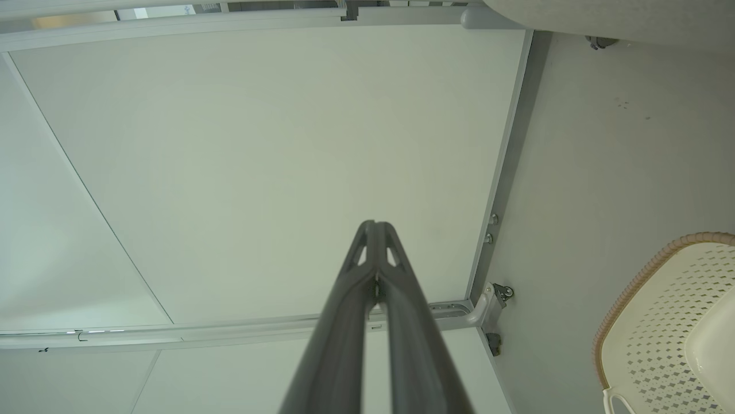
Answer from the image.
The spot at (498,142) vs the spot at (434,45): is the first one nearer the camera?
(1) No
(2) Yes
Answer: (1)
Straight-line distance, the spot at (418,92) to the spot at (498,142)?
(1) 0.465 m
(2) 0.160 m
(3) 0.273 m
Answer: (3)
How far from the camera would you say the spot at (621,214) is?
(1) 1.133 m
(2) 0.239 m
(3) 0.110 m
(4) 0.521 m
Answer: (4)
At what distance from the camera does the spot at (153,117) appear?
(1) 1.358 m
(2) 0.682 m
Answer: (2)
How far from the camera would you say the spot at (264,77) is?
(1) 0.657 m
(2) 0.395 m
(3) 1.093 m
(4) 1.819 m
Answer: (1)
